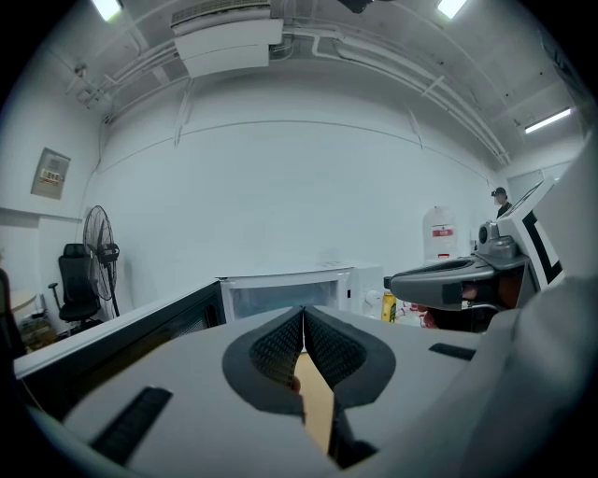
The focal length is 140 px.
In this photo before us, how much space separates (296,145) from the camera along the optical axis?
40.68 inches

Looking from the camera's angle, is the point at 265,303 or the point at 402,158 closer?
the point at 265,303

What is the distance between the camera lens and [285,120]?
3.400 ft

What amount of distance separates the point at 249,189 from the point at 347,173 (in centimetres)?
78.7

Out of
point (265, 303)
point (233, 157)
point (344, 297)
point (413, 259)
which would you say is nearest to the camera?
point (344, 297)

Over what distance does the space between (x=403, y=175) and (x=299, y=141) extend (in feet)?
3.411

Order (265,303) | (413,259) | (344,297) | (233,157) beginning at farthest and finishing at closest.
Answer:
(413,259) → (233,157) → (265,303) → (344,297)

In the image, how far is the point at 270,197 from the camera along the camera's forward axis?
988 mm

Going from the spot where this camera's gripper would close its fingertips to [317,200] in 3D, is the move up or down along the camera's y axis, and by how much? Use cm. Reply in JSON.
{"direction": "up", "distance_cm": 34.0}

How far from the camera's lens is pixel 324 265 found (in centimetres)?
38.8

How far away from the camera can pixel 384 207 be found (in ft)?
3.562

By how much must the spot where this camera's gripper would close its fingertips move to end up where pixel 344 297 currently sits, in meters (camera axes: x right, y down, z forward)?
(0.111, 0.104, 0.241)

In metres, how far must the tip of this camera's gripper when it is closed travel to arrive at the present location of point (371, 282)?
0.288

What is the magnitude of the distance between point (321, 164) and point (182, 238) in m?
1.235

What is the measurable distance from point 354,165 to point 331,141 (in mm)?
297

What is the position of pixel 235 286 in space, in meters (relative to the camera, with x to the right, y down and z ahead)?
(-0.150, 0.112, 0.307)

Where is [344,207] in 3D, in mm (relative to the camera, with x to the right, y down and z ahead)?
(342, -238, 1043)

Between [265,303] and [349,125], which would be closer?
[265,303]

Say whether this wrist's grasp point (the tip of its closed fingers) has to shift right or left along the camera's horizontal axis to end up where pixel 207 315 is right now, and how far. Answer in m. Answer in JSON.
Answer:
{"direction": "left", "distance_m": 0.195}

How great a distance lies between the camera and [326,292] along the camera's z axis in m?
0.441

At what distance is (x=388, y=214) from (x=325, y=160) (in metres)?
0.699

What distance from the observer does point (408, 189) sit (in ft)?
3.717

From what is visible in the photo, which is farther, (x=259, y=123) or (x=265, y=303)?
(x=259, y=123)

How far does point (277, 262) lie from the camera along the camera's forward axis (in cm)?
97.2

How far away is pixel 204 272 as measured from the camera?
91.1 cm

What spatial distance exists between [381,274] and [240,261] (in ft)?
2.888

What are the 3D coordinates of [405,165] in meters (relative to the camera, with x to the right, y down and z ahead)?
(1.090, -0.752, 1.152)
